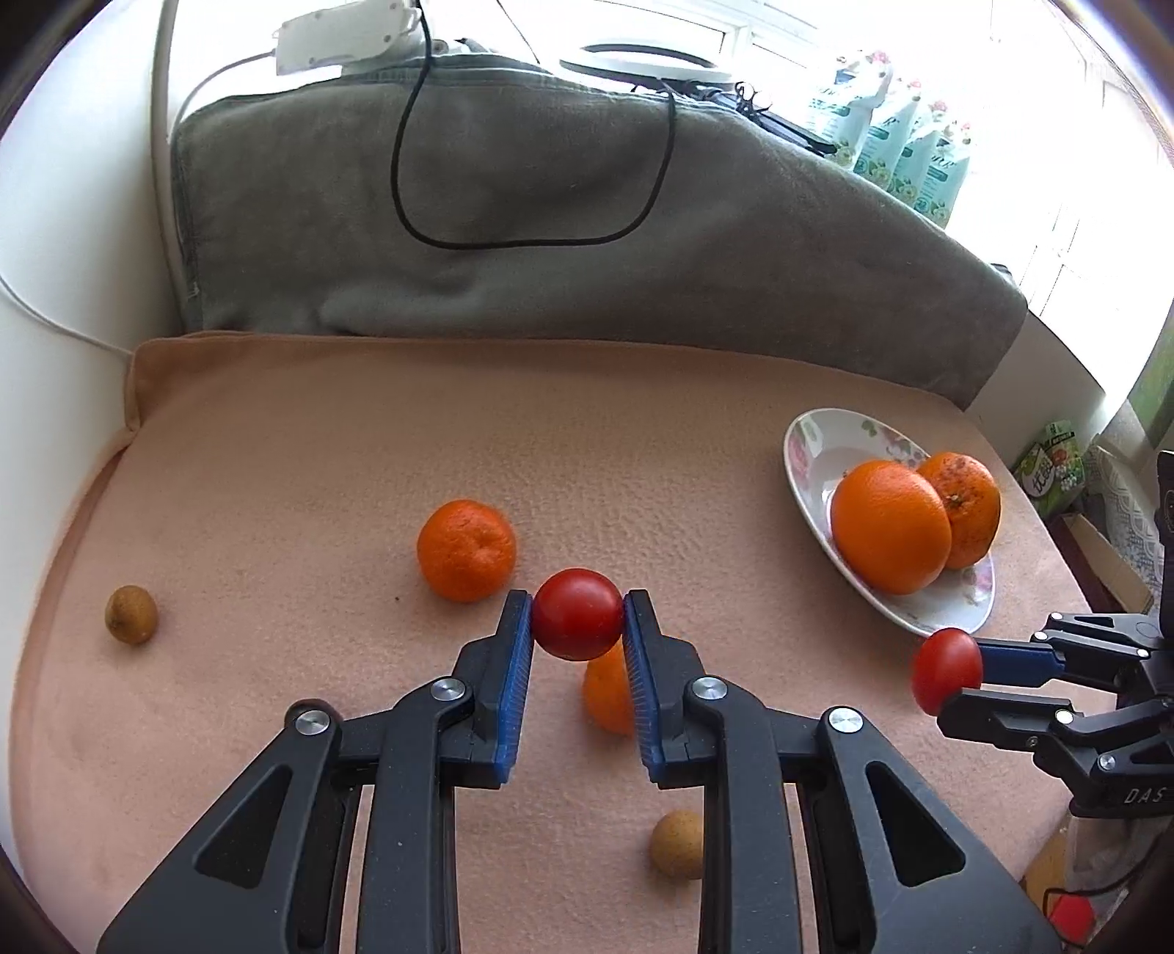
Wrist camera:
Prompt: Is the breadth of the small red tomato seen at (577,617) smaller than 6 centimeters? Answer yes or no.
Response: yes

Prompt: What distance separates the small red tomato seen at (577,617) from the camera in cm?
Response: 10.9 centimeters

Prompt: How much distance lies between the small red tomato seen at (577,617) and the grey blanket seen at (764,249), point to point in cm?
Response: 27.5 centimeters

